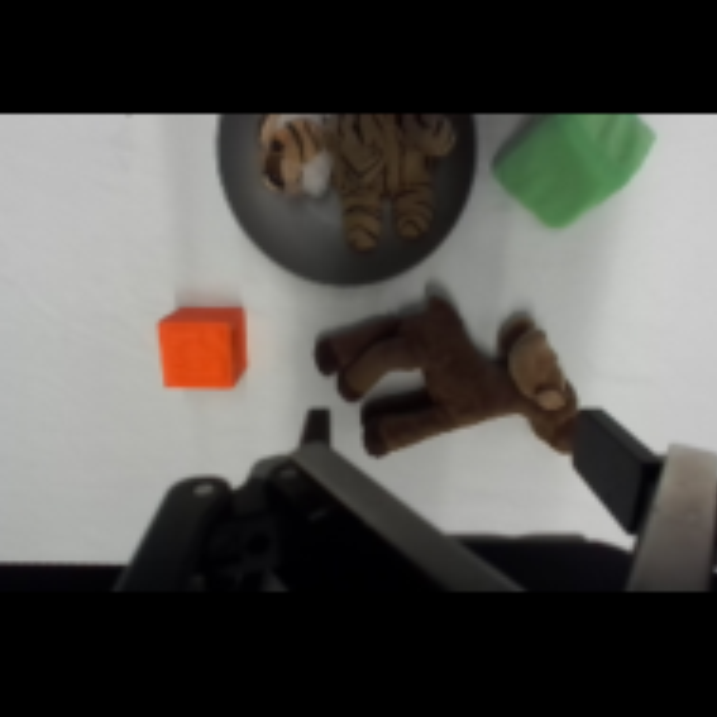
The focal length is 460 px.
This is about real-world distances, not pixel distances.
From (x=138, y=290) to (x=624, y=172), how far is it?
0.389 metres

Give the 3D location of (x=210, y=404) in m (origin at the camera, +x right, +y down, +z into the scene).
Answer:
(-0.137, 0.042, 0.427)

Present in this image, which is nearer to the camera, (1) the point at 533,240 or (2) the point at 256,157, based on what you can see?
(2) the point at 256,157

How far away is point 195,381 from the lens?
371 mm

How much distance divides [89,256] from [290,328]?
0.176m

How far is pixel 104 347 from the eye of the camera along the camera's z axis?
410 millimetres

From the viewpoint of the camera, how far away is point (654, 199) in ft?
1.212

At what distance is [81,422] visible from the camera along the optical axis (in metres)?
0.432

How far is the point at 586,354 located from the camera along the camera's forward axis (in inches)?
16.14

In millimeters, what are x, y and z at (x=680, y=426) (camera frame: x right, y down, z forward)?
(305, 65, 431)

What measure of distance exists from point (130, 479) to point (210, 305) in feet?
0.651

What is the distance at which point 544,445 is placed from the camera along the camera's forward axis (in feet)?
1.439

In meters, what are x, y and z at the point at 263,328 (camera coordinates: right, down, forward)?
(-0.083, -0.027, 0.404)

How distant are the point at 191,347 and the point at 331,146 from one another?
184 mm

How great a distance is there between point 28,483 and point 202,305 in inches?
10.24

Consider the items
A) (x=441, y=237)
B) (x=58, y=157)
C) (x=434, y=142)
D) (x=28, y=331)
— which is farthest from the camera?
(x=28, y=331)

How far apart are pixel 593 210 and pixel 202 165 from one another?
0.316m

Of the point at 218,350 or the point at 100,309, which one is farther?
the point at 100,309

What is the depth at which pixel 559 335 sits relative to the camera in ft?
1.327

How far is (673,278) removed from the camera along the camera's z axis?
0.389m

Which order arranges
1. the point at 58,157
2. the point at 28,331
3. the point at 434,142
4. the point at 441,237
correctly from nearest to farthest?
the point at 434,142
the point at 441,237
the point at 58,157
the point at 28,331

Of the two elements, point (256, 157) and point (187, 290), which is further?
point (187, 290)

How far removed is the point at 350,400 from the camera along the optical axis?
1.309ft
